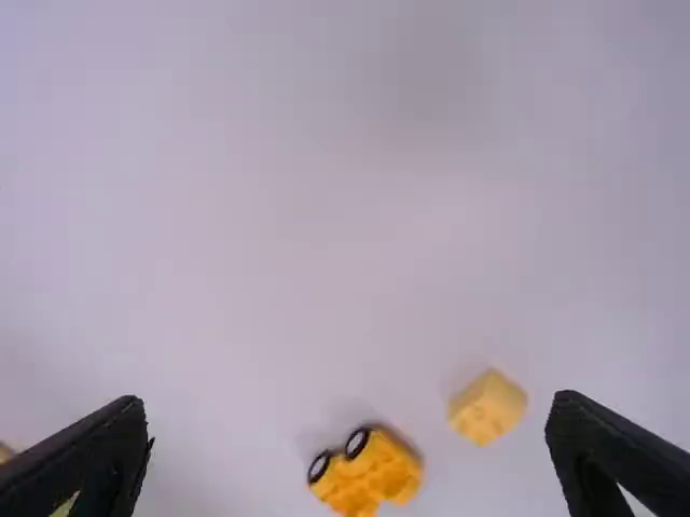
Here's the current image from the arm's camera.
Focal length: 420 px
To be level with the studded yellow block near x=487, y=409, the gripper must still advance 6 inches.
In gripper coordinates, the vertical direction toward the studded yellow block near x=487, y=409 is down.
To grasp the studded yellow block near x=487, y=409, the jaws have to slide right.
